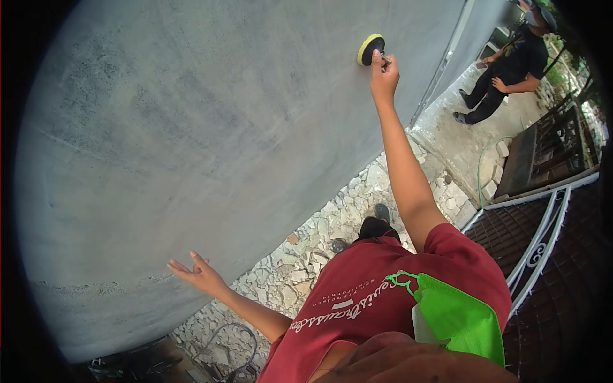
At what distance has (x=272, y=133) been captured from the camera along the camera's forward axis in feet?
1.343

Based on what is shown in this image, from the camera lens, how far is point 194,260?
384 millimetres

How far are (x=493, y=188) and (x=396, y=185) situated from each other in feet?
5.738

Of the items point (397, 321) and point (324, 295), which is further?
point (324, 295)

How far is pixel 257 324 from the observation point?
0.386 metres

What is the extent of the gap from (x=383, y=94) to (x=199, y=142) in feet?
1.274

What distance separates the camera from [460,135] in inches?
57.60

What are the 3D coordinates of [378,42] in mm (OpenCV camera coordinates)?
(146, -339, 340)

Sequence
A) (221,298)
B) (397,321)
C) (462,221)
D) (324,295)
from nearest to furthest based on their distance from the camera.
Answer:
(397,321) → (324,295) → (221,298) → (462,221)

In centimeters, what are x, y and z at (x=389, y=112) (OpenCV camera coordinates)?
(16.9, -17.6, 40.1)

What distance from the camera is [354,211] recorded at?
1569 mm

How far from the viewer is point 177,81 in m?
0.168

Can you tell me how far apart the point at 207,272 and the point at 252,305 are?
134mm

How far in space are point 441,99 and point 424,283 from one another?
85.06 inches

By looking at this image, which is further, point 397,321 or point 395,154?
point 395,154

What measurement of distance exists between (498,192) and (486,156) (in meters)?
0.418

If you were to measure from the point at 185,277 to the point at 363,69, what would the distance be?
68.2cm

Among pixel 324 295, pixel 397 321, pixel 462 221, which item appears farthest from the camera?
pixel 462 221

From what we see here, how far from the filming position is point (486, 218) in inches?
45.35

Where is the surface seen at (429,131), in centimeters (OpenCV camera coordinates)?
(103.3, -52.9, 149.9)

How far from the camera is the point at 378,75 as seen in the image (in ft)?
1.220

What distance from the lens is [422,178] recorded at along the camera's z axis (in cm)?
40.2

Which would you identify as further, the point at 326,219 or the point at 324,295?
the point at 326,219
